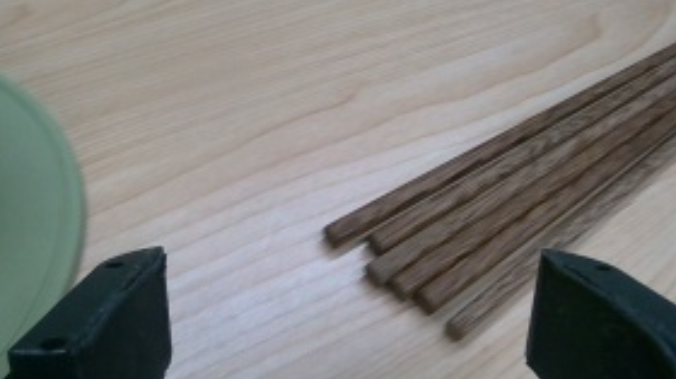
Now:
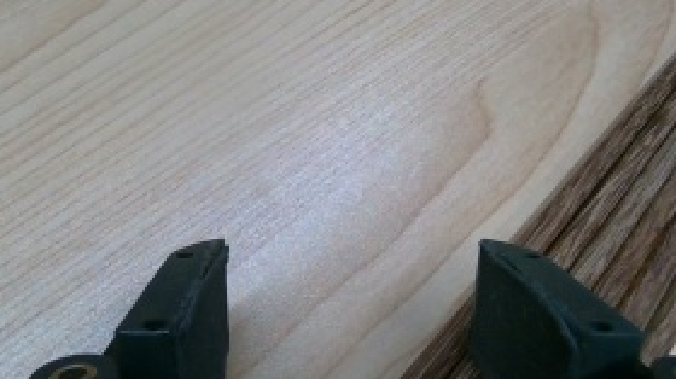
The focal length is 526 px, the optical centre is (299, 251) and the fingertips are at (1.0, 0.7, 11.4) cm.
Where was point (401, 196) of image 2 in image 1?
[526, 58]
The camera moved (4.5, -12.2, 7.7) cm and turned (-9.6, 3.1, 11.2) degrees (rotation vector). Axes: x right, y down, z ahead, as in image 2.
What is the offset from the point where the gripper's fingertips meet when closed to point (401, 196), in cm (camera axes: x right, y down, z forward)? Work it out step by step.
Match in image 1: (526, 58)
Lens distortion: small
Without the rotation = (526, 58) rotated by (9.6, -3.1, -11.2) degrees = (458, -86)
Shift in y = -86 − 196 = -282 px
Pixels from centre = -86 − 251 = -337 px
Depth = (focal length × move down − pixels from centre × move ahead) ÷ shift = (526 × (-12.2) − (-337) × 7.7) ÷ (-282) = (-6417.2 − (-2594.9)) ÷ (-282) = -3822.3 ÷ (-282) = 13.6 cm
Right of the camera = (x − centre x) × depth ÷ focal length = (401 − 299) × 13.6 ÷ 526 = 2.6 cm
Down from the camera = (y − centre y) × depth ÷ focal length = (196 − 251) × 13.6 ÷ 526 = -1.4 cm
From the fingertips = (right, down, depth) − fingertips = (2.6, -1.4, 13.6) − (1.0, 0.7, 11.4) = (1.6, -2.1, 2.2) cm
Would the fingertips close on that exact spot? no
